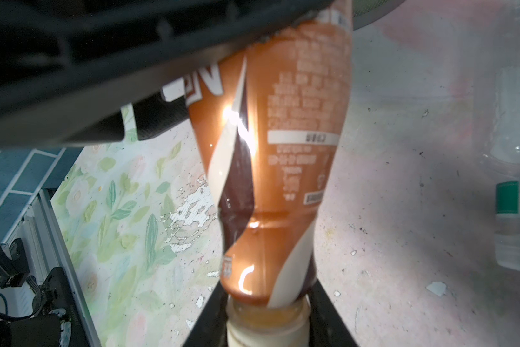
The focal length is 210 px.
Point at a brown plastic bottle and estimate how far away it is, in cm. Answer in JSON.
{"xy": [267, 102], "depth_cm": 5.4}
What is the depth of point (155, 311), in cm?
26.1
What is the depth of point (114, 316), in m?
0.287
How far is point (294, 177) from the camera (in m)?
0.061
